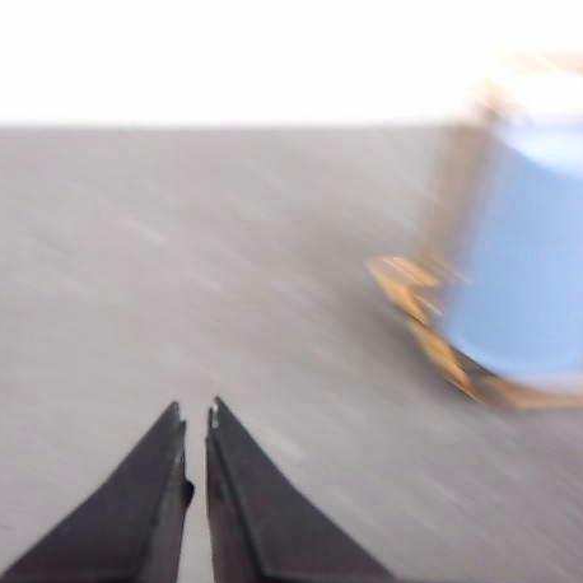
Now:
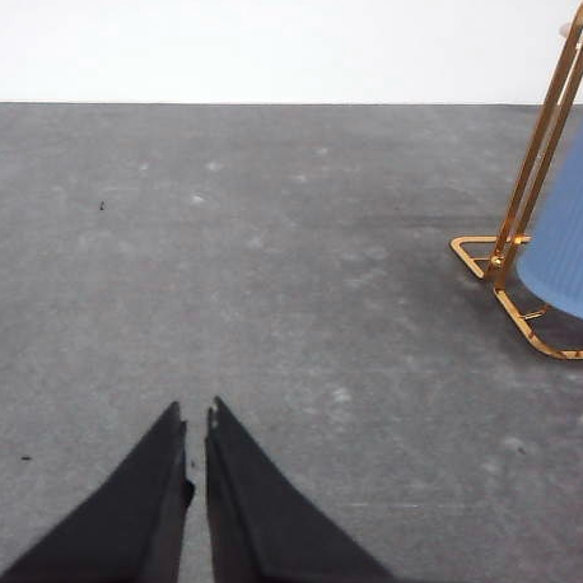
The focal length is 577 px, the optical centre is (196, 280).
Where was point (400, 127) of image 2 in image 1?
[342, 144]
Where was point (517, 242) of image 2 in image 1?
[440, 281]
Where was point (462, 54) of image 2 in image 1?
[402, 69]
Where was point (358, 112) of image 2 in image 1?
[303, 126]
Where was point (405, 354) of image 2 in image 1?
[337, 394]
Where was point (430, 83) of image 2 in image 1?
[372, 97]
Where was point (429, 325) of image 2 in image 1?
[360, 362]
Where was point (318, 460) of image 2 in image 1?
hidden
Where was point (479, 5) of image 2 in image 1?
[417, 23]
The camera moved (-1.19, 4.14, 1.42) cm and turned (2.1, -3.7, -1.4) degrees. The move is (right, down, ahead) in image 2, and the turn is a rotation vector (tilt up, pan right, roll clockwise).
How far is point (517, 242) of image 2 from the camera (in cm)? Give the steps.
In image 1: (440, 281)
Lens distortion: small
Without the rotation = (440, 281) rotated by (-2.1, 3.7, 1.4) degrees = (485, 309)
Shift in y = 309 - 242 = 67 px
Pixels from centre = 309 - 280 = 29 px
Depth = (focal length * move down - pixels from centre * move ahead) / shift = (577 * 4.14 - 29 * 1.42) / 67 = (2388.78 - 41.18) / 67 = 2347.6 / 67 = 35.0 cm
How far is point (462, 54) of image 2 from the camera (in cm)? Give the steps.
In image 1: (402, 69)
Lens distortion: small
Without the rotation = (402, 69) rotated by (-2.1, 3.7, 1.4) degrees = (447, 93)
Shift in y = 93 - 54 = 39 px
Pixels from centre = 93 - 280 = -187 px
Depth = (focal length * move down - pixels from centre * move ahead) / shift = (577 * 4.14 - (-187) * 1.42) / 39 = (2388.78 - (-265.54)) / 39 = 2654.32 / 39 = 68.1 cm
